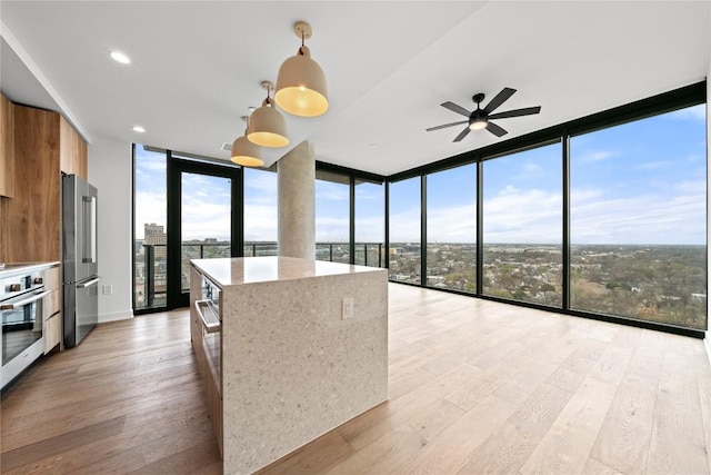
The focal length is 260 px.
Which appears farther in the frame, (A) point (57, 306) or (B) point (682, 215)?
(B) point (682, 215)

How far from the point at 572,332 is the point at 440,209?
125 inches

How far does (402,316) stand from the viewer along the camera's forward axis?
371 cm

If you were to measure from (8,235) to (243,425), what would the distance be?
3104 millimetres

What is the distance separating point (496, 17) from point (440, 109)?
1.40 m

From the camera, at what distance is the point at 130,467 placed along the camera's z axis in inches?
50.6

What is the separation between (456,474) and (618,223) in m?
3.90

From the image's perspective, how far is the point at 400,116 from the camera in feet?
11.6

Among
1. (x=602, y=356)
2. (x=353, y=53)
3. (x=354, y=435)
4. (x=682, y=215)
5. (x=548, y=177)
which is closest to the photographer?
(x=354, y=435)

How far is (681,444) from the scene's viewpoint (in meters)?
1.42

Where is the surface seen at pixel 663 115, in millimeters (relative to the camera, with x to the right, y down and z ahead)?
(3657, -1450, 3123)

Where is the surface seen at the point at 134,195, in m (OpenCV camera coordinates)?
(-3.29, -0.63, 3.93)

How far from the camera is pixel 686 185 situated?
302 centimetres

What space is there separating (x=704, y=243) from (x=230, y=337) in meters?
4.73

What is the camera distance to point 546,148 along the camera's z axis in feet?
13.5

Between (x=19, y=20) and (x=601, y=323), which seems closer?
(x=19, y=20)

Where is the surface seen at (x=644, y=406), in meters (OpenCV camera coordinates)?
(1.91, 1.11, 1.73)

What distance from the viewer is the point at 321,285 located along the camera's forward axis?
147 centimetres

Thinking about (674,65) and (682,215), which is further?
(682,215)

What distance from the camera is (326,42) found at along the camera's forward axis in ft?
6.06

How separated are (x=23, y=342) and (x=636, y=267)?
6.28m

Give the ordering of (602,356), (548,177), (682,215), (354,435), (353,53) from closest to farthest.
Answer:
(354,435)
(353,53)
(602,356)
(682,215)
(548,177)

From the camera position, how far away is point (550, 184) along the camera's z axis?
13.2 feet
